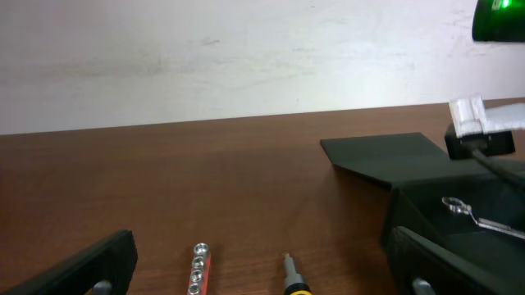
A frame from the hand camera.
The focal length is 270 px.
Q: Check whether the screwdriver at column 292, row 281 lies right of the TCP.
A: yep
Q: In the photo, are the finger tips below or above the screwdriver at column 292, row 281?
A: In the photo, the finger tips are above the screwdriver at column 292, row 281.
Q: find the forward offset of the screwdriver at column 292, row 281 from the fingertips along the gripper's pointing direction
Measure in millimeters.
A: About 93 mm along the axis.
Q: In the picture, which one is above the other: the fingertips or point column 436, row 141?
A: In the picture, point column 436, row 141 is above the fingertips.
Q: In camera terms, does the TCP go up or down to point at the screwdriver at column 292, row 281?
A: Should be down.
